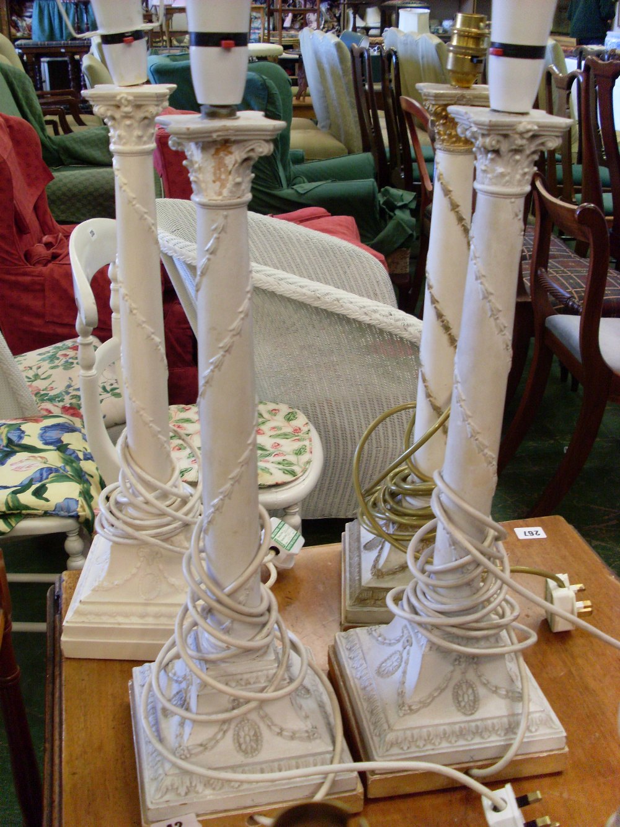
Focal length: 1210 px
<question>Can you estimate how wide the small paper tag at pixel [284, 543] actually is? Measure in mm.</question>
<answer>Around 33mm.</answer>
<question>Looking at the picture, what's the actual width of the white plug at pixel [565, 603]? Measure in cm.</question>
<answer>Around 5.3cm.</answer>
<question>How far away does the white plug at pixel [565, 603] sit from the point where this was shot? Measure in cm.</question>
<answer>Around 112.3cm.</answer>
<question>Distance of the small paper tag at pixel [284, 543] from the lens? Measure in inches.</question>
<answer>Around 46.8in.</answer>
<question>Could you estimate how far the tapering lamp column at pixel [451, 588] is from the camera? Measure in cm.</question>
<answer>Around 97.6cm.</answer>
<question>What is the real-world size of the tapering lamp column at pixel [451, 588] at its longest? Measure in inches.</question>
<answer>Around 21.4in.</answer>
